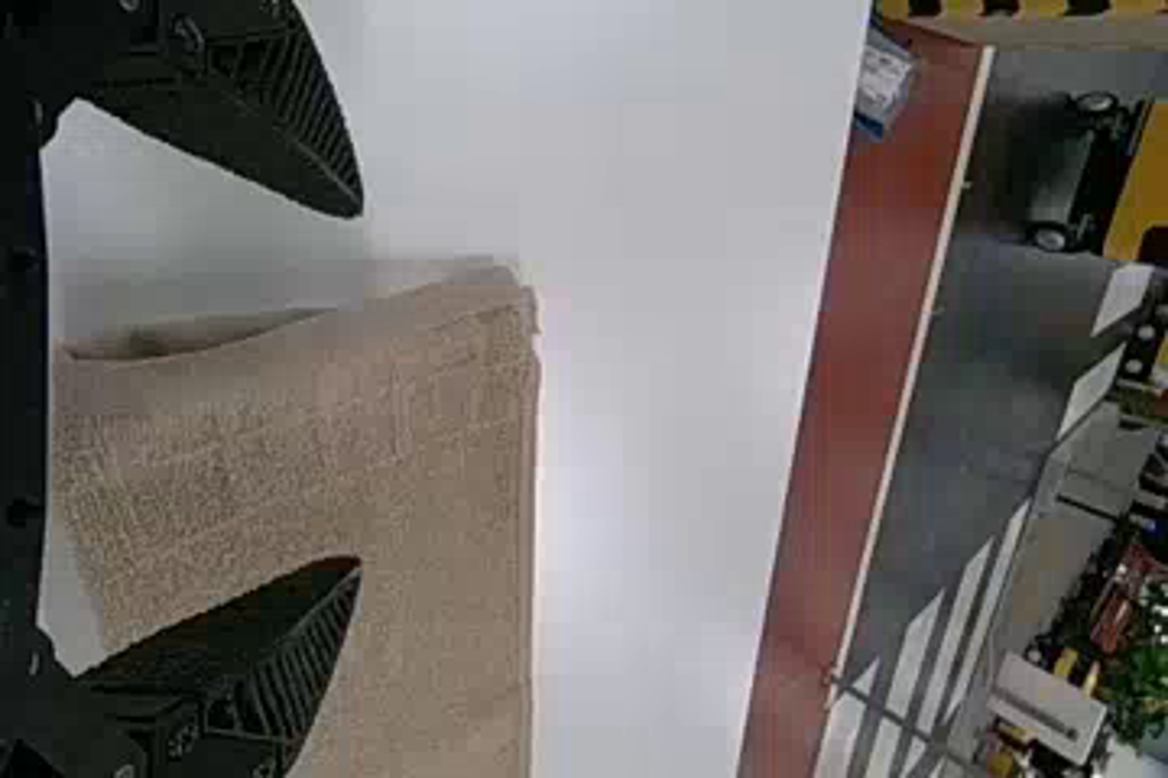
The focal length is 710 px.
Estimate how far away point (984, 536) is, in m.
5.073
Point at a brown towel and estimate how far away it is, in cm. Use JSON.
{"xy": [293, 445], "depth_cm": 23.6}
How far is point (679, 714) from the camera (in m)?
0.542
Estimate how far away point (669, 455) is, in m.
0.423
